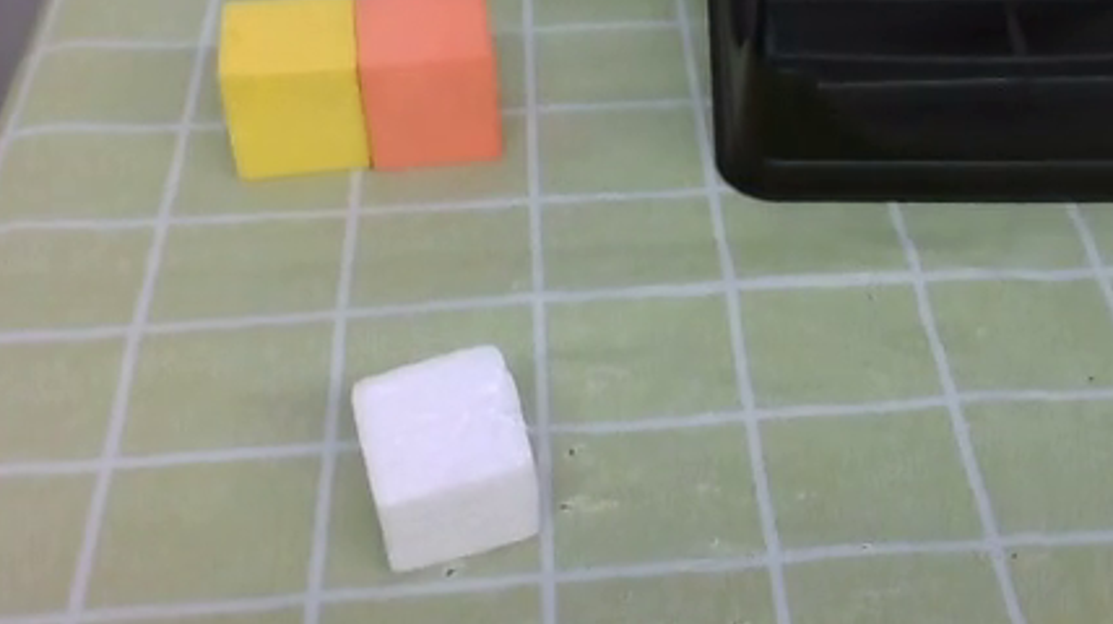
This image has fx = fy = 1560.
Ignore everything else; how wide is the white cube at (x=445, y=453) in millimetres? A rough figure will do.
36
